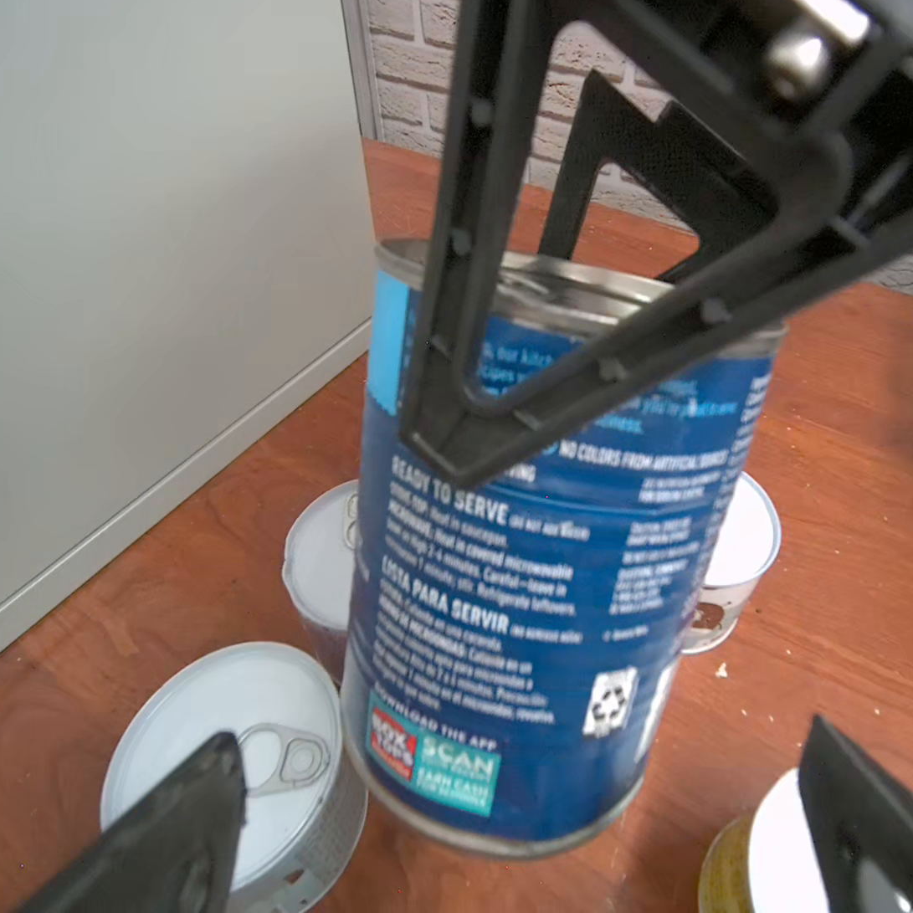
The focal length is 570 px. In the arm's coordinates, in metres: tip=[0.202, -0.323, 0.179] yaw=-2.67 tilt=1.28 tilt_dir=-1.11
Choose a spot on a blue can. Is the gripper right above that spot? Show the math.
Blue can: pixel (525, 597)
Going straight down, the gripper lands at: (517, 815)
Offset right in the image ≈ 0.002 m
Offset up in the image ≈ 0.021 m
Image right, in the arm's axes = (cos(yaw), sin(yaw)) = (cos(-2.67), sin(-2.67)) = (-0.891, -0.454)
Image up, in the arm's axes = (-sin(yaw), cos(yaw)) = (0.454, -0.891)
Move = offset right * image right + offset up * image up = 0.002 * (-0.891, -0.454) + 0.021 * (0.454, -0.891) = (0.008, -0.020) m
Goal = tip + move = (0.202, -0.323) + (0.008, -0.020) = (0.210, -0.343) m
Distance to move = sqrt(0.008^2 + (-0.020)^2) = 0.022 m
Lined up (within 0.02 m)? 0.022 >= 0.02, so no
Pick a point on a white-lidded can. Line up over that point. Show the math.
White-lidded can: pixel (748, 534)
Going straight down, the gripper lands at: (517, 815)
Offset right in the image ≈ 0.110 m
Offset up in the image ≈ 0.125 m
Image right, in the arm's axes = (cos(yaw), sin(yaw)) = (cos(-2.67), sin(-2.67)) = (-0.891, -0.454)
Image up, in the arm's axes = (-sin(yaw), cos(yaw)) = (0.454, -0.891)
Move = offset right * image right + offset up * image up = 0.110 * (-0.891, -0.454) + 0.125 * (0.454, -0.891) = (-0.041, -0.161) m
Goal = tip + move = (0.202, -0.323) + (-0.041, -0.161) = (0.161, -0.484) m
Distance to move = sqrt((-0.041)^2 + (-0.161)^2) = 0.166 m
Lined up before moving (within 0.02 m)? 0.166 >= 0.02, so no
